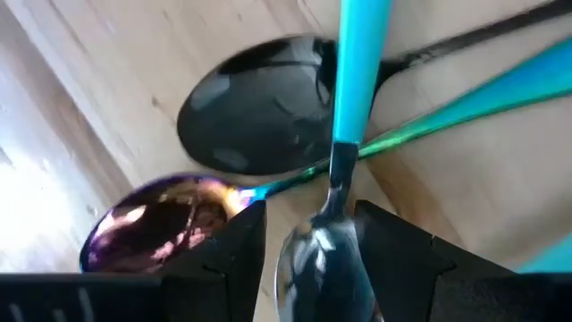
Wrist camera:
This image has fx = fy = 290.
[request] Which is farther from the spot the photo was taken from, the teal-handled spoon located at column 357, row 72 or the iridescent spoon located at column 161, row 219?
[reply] The iridescent spoon.
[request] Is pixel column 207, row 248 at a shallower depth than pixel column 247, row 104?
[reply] Yes.
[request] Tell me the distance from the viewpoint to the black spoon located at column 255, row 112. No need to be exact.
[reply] 108 mm.
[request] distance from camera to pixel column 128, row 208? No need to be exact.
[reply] 115 mm.
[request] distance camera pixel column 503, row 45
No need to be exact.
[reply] 96 mm.
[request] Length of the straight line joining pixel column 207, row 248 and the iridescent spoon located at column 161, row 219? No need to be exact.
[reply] 56 mm.
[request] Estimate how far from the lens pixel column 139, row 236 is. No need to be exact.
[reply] 114 mm.
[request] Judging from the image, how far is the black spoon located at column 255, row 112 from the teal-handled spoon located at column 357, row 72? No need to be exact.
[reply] 40 mm.
